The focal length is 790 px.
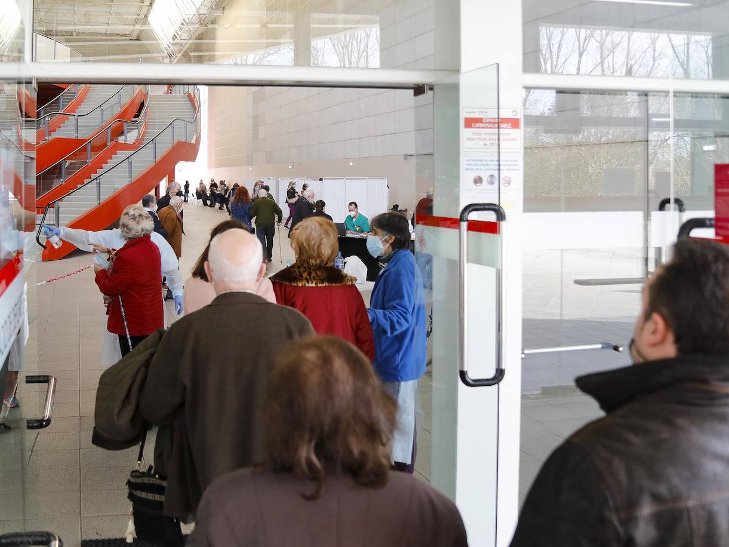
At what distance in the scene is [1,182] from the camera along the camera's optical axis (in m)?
2.19

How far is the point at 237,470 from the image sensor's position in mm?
1412

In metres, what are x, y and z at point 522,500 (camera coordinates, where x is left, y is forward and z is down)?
(-0.83, 4.18, 1.20)

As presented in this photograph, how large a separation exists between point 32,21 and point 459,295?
2130 mm

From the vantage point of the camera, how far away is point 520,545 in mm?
1304

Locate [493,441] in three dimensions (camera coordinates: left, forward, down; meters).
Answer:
(-0.54, 3.30, 0.70)

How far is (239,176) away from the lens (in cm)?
3306

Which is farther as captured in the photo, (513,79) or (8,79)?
(513,79)

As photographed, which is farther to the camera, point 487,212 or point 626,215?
point 626,215

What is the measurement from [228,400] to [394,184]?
16.0m

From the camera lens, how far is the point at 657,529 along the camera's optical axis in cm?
125

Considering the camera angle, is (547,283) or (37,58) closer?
(37,58)

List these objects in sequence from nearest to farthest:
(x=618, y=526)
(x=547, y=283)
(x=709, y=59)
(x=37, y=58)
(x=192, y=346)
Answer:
1. (x=618, y=526)
2. (x=192, y=346)
3. (x=37, y=58)
4. (x=709, y=59)
5. (x=547, y=283)

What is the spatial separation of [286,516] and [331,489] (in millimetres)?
90

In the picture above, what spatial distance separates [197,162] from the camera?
46155mm

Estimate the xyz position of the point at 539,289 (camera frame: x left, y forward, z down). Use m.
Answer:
(-1.08, 4.88, 0.10)

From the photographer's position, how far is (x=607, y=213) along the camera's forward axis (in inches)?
164

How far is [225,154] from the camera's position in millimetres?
36627

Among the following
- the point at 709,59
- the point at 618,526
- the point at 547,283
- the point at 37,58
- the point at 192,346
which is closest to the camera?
the point at 618,526

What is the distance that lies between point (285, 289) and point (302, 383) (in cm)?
212

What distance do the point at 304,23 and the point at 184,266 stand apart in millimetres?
11426

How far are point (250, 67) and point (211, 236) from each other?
2.76ft

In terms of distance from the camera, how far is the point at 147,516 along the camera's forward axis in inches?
99.9
